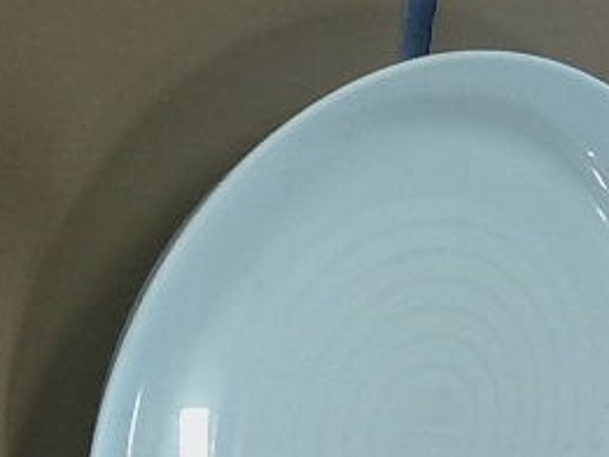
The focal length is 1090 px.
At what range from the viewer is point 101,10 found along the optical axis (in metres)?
0.218

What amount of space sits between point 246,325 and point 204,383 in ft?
0.051

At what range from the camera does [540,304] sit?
28.7 cm

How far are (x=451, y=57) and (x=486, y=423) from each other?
0.326ft

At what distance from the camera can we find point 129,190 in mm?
227

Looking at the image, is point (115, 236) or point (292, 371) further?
point (292, 371)

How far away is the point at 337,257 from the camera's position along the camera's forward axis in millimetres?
253

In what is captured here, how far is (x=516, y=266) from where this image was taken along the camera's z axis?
0.924 ft

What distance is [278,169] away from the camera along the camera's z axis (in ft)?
0.756

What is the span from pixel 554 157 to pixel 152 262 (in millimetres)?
109

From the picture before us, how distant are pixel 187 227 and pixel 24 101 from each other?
0.041m

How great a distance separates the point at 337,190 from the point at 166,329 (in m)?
0.051

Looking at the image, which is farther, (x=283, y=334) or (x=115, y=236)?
(x=283, y=334)

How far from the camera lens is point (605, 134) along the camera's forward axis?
276 millimetres

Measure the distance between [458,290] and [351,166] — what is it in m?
0.048

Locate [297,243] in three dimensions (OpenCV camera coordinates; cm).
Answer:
(-0.2, 0.3, 24.6)

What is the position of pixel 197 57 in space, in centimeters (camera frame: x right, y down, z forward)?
(-2.3, -3.7, 23.0)

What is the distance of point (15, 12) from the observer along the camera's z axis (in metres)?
0.209

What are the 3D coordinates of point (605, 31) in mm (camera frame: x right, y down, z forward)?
(81, -53, 289)

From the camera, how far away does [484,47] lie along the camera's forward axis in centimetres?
26.8
